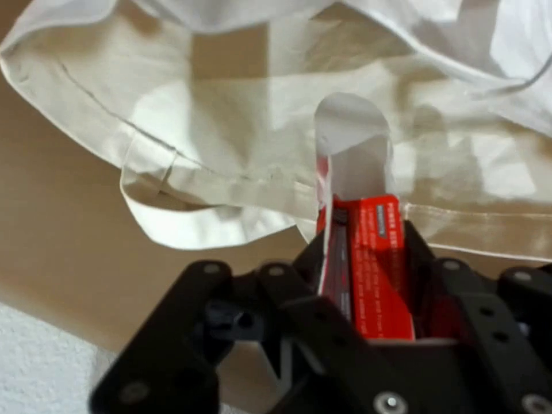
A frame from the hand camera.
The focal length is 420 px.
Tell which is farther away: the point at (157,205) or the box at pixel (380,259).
the point at (157,205)

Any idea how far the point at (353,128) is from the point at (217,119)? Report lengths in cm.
16.5 cm

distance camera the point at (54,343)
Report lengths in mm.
405 mm

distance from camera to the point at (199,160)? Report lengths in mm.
313 mm

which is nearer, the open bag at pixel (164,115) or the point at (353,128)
the point at (353,128)

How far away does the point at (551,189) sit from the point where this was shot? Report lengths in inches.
9.7 in

